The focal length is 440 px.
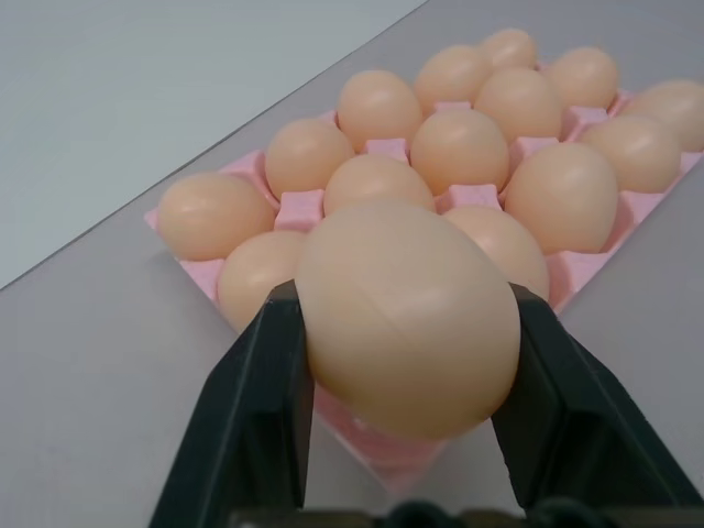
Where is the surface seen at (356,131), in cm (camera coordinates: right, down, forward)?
(0.2, -6.4, 20.3)

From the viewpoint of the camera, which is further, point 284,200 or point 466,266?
point 284,200

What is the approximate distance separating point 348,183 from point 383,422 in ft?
0.32

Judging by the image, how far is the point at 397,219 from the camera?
0.263 ft

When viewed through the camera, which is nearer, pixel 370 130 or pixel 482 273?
pixel 482 273

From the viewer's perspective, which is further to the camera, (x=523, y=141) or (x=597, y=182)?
(x=523, y=141)

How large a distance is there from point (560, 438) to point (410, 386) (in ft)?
0.08

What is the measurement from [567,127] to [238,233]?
15.8cm

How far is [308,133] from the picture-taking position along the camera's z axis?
177mm

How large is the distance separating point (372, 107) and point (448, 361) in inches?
6.33

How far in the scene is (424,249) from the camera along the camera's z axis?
0.244 ft

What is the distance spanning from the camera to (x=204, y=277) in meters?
0.15

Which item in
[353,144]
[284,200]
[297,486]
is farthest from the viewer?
[353,144]

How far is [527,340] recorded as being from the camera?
72 mm

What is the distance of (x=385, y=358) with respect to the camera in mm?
69

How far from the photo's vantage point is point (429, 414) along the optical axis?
0.234ft

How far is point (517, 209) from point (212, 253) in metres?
0.11

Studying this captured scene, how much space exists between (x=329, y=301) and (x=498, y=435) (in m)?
0.04

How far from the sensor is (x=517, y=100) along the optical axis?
19.2 centimetres

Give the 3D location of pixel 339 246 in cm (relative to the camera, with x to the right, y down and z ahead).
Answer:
(-0.2, -0.4, 7.8)

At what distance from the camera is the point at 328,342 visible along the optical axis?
0.07m

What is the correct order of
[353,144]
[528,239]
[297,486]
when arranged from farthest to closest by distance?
[353,144]
[528,239]
[297,486]

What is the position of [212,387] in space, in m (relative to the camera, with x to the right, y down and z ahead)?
(-0.021, 0.018, 0.065)
